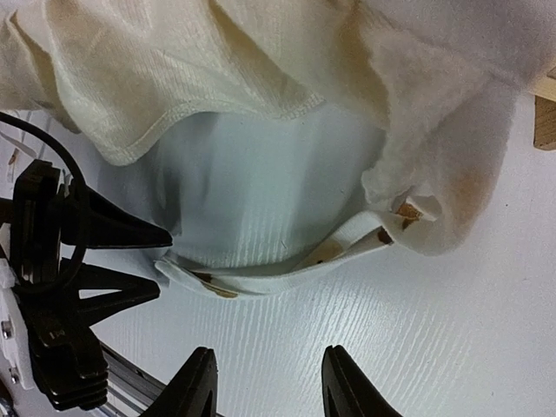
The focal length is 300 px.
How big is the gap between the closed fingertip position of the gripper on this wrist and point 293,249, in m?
0.087

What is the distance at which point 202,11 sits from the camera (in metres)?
0.061

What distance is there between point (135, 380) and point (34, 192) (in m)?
0.208

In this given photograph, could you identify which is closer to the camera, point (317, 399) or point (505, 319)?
point (505, 319)

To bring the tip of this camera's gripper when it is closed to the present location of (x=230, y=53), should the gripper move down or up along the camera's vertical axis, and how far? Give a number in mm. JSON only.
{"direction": "up", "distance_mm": 97}

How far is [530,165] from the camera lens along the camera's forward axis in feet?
0.404

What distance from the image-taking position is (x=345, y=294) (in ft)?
0.541

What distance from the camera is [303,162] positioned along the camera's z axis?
0.169 metres

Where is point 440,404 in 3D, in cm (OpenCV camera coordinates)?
(11.0, 12.8, 14.5)

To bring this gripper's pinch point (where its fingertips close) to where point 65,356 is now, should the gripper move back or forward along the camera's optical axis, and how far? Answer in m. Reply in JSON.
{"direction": "back", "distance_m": 0.019}

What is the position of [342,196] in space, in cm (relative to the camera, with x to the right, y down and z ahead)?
(3.9, -0.7, 16.3)

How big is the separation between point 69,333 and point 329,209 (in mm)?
139

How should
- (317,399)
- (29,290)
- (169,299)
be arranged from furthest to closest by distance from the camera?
(169,299) → (317,399) → (29,290)

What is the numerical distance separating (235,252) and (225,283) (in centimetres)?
2.1

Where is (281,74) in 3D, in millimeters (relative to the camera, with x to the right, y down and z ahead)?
(3, -46, 96)

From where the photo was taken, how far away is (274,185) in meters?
0.176

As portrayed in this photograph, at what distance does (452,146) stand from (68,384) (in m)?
0.201

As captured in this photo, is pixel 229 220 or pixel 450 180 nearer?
pixel 450 180

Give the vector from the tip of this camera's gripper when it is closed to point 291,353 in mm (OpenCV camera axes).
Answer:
(13, 41, 85)

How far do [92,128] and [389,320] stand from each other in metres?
0.182

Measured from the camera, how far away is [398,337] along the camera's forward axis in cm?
15.5

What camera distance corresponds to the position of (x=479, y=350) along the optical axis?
13.7 cm

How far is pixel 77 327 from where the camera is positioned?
0.084 metres

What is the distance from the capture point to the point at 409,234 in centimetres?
14.8

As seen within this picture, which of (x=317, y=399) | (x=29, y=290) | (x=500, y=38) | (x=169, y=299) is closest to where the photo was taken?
(x=29, y=290)

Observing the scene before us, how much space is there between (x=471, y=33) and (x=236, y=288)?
214mm

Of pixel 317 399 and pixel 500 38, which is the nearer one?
pixel 500 38
